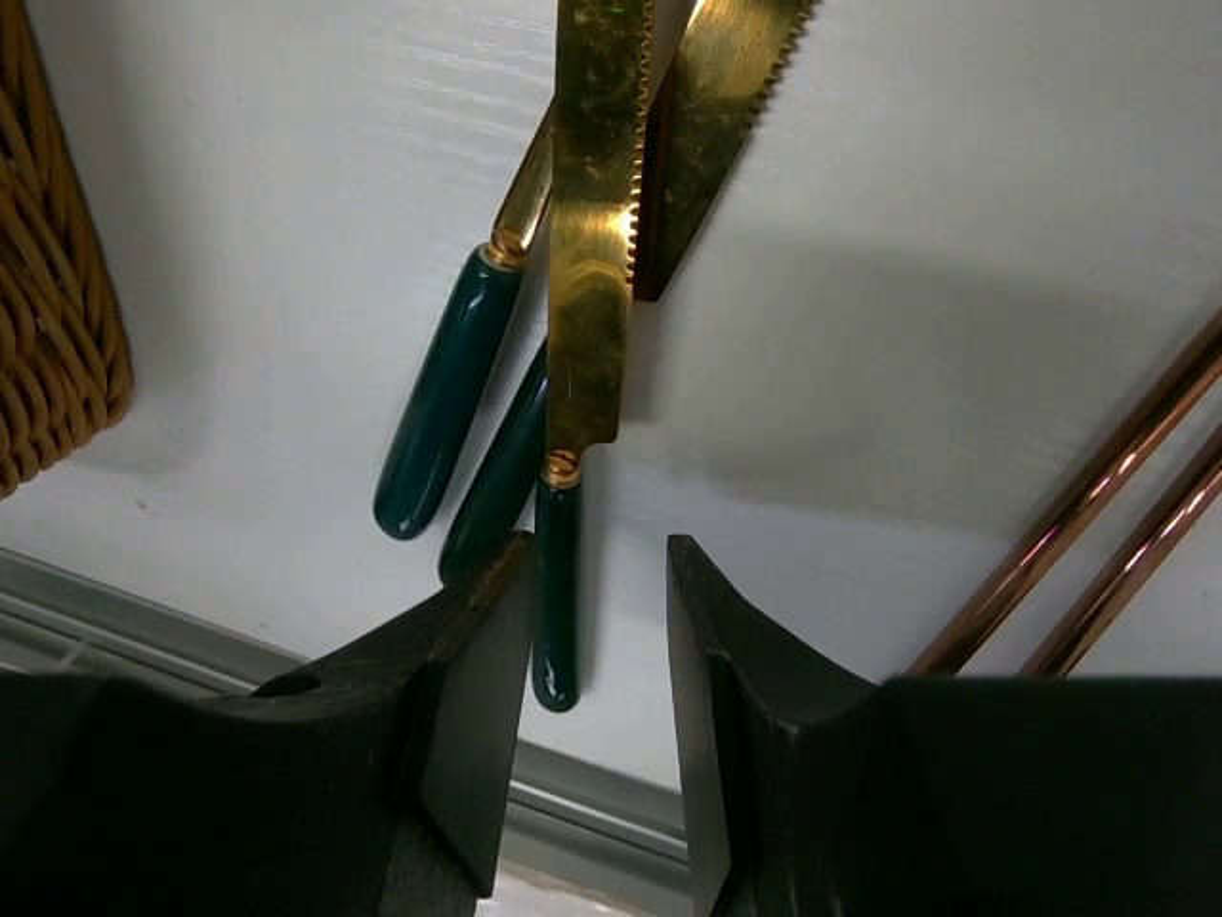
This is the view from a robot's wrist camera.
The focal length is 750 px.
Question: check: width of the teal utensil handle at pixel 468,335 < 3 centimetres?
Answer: yes

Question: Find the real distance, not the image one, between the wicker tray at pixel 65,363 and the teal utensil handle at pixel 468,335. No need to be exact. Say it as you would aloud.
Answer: ten centimetres

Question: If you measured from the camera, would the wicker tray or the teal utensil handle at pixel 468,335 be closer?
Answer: the teal utensil handle

